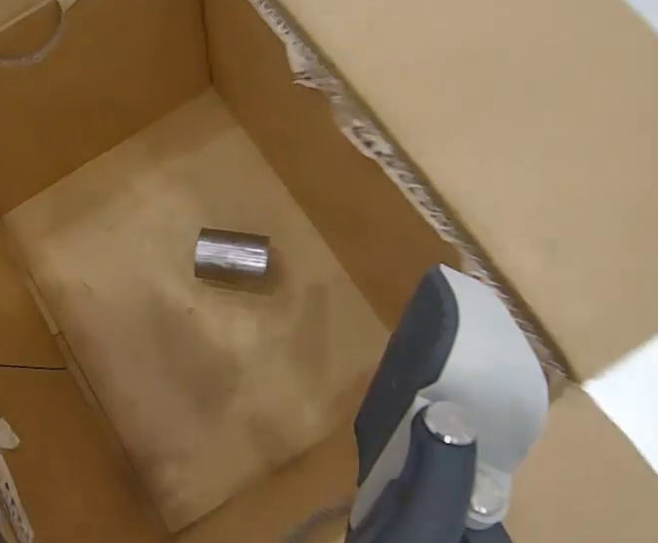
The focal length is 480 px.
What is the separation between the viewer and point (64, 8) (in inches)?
9.54

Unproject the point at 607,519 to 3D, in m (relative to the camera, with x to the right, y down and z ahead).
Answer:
(0.099, 0.091, 0.202)

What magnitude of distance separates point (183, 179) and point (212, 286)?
91mm

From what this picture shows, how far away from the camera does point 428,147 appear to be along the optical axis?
0.786 feet

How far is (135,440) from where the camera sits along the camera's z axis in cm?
32.8

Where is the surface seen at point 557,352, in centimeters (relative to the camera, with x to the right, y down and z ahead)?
(9.2, 3.5, 22.9)

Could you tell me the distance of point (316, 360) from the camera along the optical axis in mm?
360

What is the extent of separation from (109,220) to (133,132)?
7.8 centimetres

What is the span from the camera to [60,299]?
33.8 cm

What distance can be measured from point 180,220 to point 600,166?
0.264m

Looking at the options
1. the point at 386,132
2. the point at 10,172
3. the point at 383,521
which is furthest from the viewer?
the point at 10,172

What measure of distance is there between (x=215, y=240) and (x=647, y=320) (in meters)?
0.237

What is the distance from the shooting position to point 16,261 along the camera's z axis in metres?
0.339

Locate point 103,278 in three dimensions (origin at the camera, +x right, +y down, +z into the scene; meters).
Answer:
(-0.175, 0.011, 0.346)

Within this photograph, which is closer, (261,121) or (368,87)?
(368,87)

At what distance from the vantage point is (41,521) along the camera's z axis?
0.196m

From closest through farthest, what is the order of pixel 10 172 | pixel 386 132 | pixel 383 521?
pixel 383 521 → pixel 386 132 → pixel 10 172

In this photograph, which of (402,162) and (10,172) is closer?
(402,162)

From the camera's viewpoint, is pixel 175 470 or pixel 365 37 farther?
pixel 175 470

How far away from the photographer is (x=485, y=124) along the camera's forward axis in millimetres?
243

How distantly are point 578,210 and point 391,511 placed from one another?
197 millimetres

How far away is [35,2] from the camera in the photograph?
23.3cm

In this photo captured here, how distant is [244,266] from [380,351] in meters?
0.115
